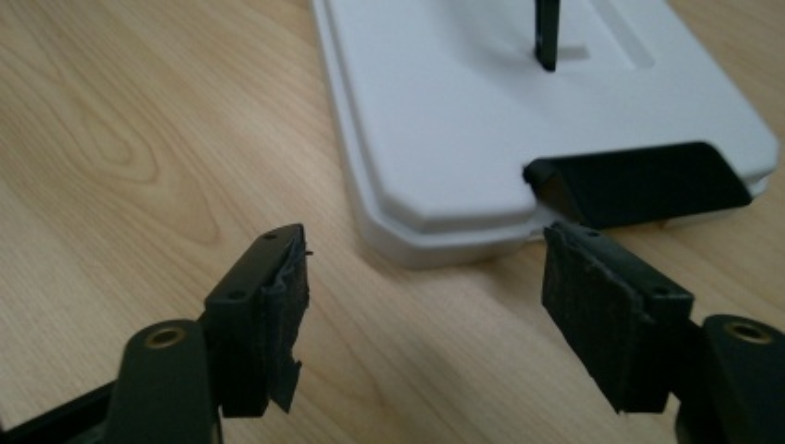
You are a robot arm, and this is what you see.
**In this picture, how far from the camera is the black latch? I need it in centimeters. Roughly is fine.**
around 13cm

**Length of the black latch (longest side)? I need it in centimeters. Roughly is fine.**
around 7cm

